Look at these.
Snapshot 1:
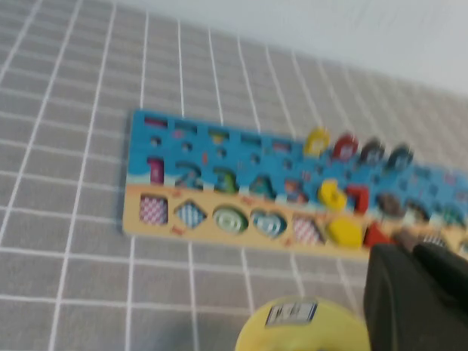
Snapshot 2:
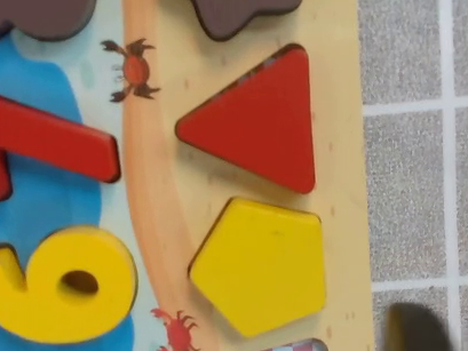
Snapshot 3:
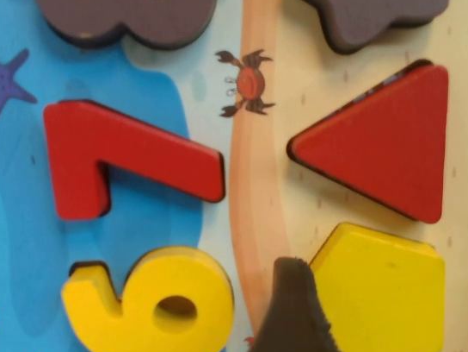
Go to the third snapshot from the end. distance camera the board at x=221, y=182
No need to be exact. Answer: 18 inches
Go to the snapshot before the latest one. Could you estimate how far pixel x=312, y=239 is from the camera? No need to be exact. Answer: 7 inches
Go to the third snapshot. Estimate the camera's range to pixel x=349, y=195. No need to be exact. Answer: 5 inches
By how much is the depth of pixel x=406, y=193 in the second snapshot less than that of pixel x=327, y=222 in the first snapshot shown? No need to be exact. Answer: 11 inches
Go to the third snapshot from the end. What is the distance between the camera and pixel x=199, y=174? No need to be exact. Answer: 18 inches
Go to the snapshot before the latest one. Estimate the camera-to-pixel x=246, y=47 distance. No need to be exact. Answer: 7 inches
